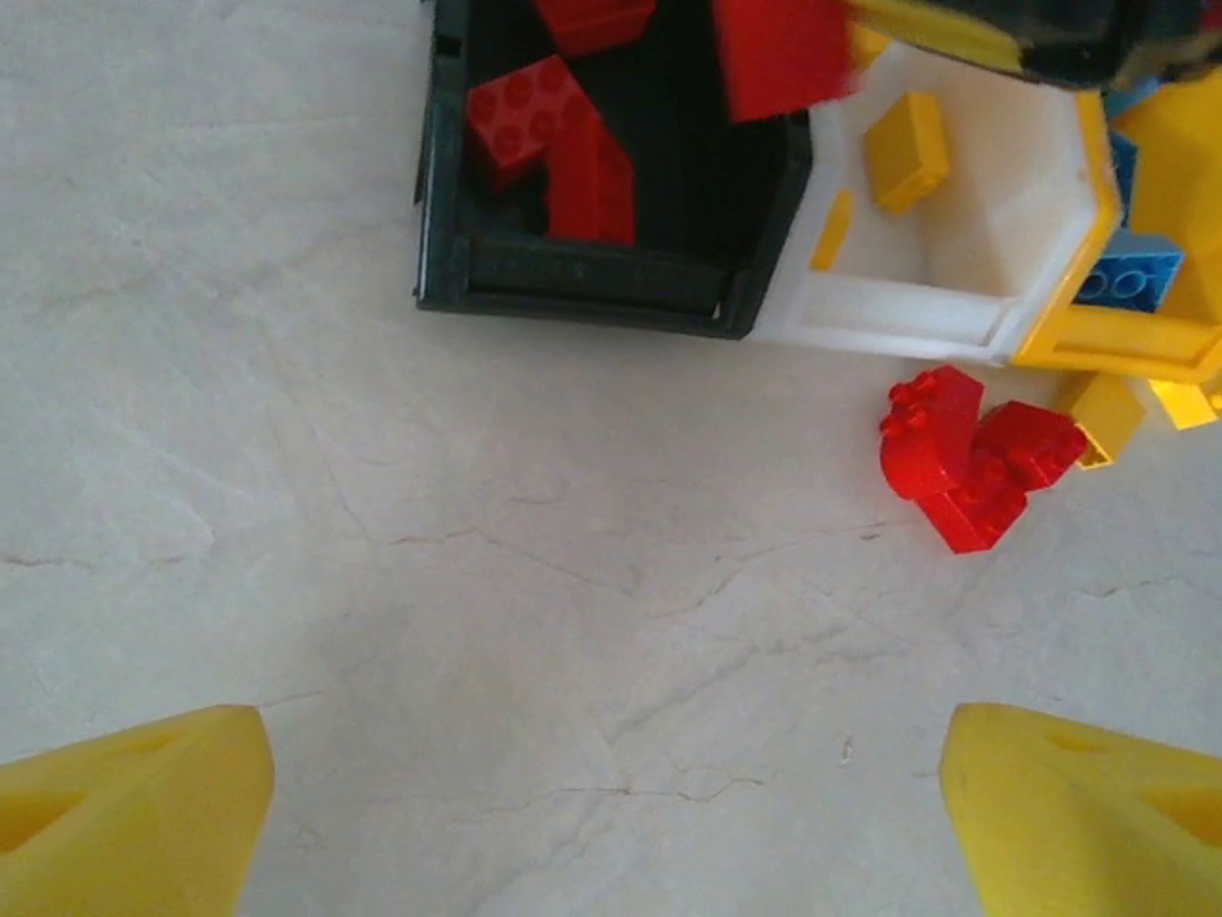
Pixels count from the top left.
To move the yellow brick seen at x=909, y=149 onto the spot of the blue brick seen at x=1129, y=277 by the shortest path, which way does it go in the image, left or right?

right

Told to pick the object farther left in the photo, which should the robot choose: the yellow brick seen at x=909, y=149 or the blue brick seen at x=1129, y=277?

the yellow brick

